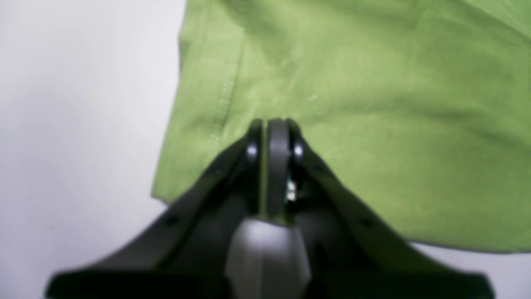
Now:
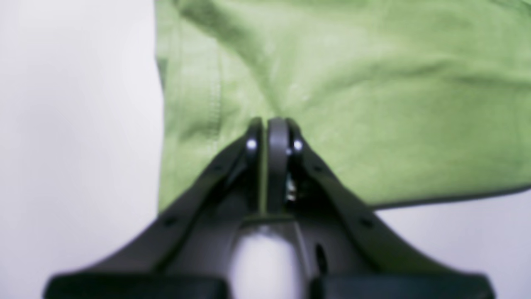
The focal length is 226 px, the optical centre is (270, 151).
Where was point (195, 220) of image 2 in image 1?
on the gripper
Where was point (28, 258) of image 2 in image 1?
out of view
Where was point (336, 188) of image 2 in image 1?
on the gripper
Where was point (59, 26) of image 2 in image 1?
hidden
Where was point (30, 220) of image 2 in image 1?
out of view
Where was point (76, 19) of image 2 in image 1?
hidden
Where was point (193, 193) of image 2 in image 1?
on the gripper
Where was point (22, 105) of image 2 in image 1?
out of view
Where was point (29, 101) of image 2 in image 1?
out of view
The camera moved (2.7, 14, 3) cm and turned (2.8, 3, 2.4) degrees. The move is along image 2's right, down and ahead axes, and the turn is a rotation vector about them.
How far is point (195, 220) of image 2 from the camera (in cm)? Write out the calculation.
In image 1: it moves with the camera, so can't triangulate
Depth ≈ 6.4 cm
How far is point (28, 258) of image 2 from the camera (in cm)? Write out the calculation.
In image 1: out of view, so can't triangulate
Depth ≈ 11.2 cm
